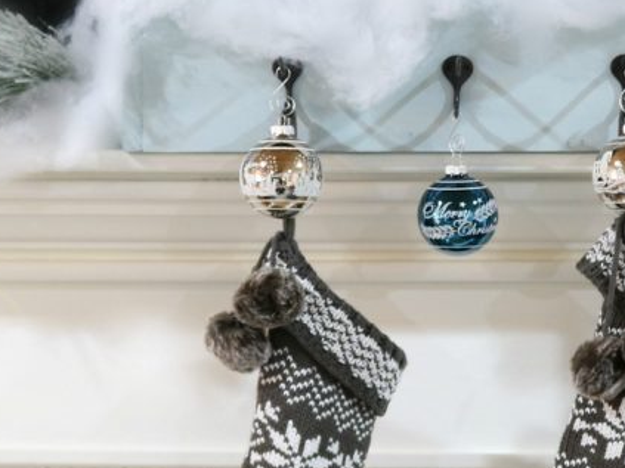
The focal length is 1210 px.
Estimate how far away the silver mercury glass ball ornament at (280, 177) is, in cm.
95.1
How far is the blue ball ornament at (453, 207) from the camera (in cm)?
95.4
